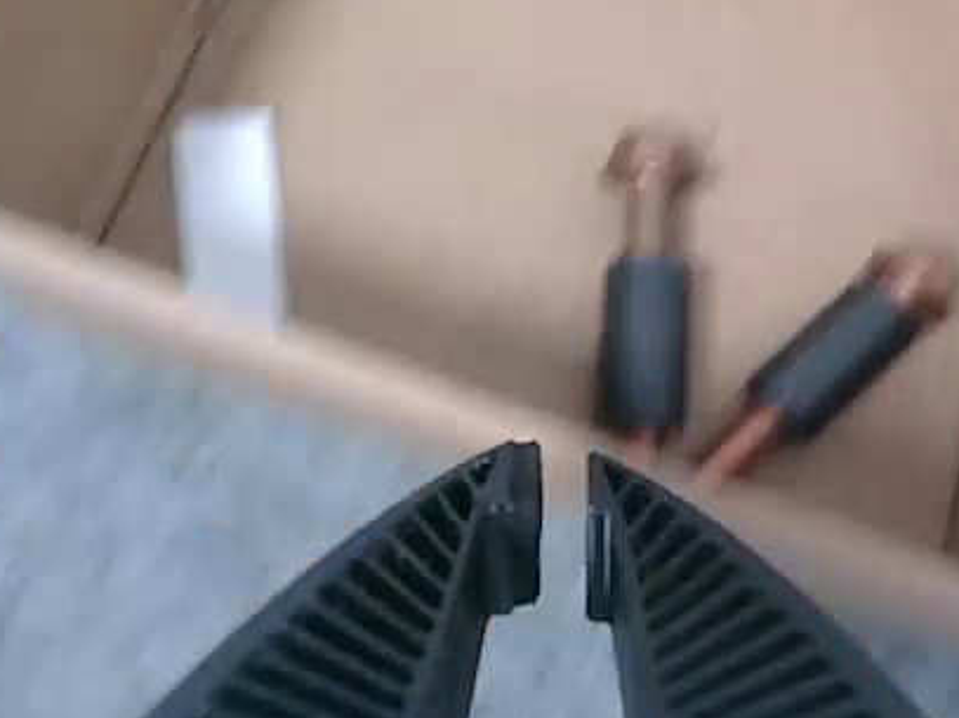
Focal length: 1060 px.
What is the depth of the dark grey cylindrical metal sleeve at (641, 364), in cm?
20.7
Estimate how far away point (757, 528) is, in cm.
14.8
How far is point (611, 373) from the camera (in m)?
0.208
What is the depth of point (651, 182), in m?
0.223
